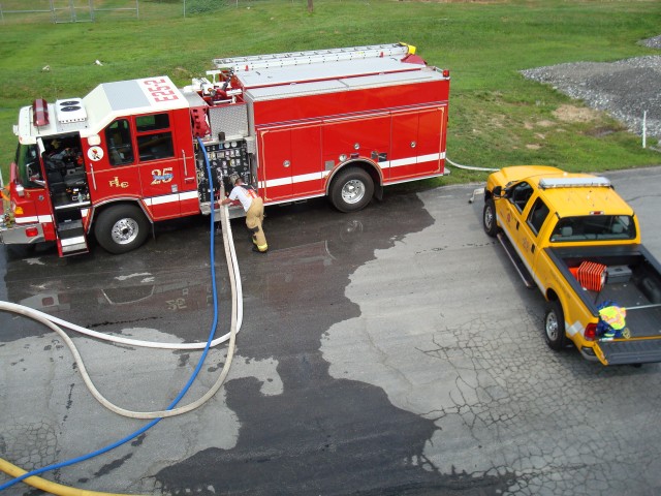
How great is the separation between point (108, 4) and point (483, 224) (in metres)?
33.4

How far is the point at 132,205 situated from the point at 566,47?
22.3 meters

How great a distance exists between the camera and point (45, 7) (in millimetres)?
37906

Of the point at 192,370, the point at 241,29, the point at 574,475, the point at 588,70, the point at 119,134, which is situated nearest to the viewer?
the point at 574,475

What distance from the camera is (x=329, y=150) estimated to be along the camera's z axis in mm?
13102

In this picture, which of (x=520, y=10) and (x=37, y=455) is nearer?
(x=37, y=455)

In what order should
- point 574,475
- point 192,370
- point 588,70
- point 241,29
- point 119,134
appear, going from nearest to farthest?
point 574,475
point 192,370
point 119,134
point 588,70
point 241,29

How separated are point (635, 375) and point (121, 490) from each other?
694 cm

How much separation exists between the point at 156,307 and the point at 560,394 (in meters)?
6.41

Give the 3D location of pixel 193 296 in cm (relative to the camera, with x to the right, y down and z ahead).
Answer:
(-234, 82, 1108)

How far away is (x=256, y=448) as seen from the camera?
788cm

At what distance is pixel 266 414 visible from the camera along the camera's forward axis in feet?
27.6

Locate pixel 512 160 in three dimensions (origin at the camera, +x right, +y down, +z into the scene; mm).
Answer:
(4664, -2233, 16547)

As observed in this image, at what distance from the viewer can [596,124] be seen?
761 inches

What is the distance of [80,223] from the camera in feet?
38.5

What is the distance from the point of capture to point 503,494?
728 cm

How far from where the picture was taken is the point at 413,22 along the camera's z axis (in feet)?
98.5

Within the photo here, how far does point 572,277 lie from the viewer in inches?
364

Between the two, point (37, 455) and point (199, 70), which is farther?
point (199, 70)

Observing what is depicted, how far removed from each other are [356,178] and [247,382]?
19.5 feet

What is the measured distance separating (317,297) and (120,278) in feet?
11.8

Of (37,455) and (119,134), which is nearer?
(37,455)

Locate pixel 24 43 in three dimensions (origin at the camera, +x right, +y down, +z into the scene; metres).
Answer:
(-13.91, -9.26, 29.38)
